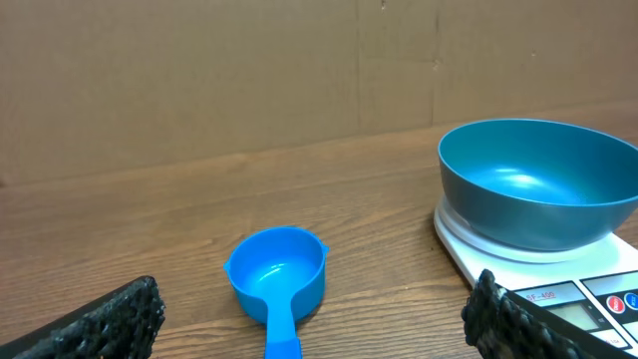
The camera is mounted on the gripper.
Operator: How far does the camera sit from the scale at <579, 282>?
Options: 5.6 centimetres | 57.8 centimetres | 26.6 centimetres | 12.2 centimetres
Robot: 26.6 centimetres
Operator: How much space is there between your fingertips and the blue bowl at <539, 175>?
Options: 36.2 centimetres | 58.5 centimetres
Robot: 36.2 centimetres
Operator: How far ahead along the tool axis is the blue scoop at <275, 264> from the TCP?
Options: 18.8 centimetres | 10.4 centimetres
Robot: 18.8 centimetres
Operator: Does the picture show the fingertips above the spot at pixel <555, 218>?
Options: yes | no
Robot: no
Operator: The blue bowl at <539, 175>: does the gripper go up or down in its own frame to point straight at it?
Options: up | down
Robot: down
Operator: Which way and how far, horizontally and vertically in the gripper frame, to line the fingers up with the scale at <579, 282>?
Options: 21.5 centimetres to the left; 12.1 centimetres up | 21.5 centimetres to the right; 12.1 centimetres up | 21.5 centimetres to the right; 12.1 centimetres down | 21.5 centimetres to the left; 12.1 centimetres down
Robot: 21.5 centimetres to the right; 12.1 centimetres down
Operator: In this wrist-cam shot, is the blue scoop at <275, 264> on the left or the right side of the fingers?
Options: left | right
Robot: left
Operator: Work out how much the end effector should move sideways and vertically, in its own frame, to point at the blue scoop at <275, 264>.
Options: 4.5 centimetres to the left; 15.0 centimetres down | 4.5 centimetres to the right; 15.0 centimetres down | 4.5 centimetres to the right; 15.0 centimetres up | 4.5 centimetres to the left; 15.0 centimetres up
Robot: 4.5 centimetres to the left; 15.0 centimetres down
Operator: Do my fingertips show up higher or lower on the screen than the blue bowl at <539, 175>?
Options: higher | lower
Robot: lower
